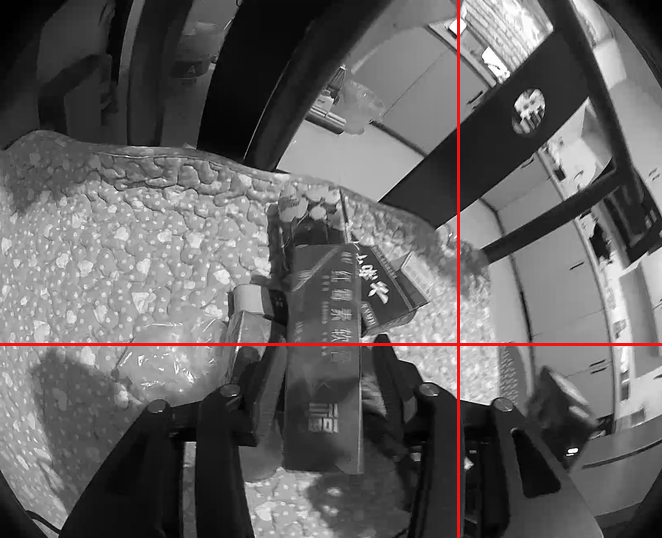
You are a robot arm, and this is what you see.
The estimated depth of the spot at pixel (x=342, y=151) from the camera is 1080mm.
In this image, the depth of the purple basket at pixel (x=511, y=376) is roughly 448mm.
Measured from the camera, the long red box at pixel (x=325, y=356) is 122mm away.
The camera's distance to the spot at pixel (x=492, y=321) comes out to 344mm.
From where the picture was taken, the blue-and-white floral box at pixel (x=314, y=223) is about 199mm away.
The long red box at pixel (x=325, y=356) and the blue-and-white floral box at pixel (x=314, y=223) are 112mm apart.
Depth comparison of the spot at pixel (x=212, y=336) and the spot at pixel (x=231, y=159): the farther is the spot at pixel (x=231, y=159).
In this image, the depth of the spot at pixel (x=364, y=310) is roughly 186mm.
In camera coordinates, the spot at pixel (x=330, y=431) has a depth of 95mm.
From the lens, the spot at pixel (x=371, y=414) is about 150mm away.
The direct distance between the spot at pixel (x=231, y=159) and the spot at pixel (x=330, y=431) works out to 221mm.
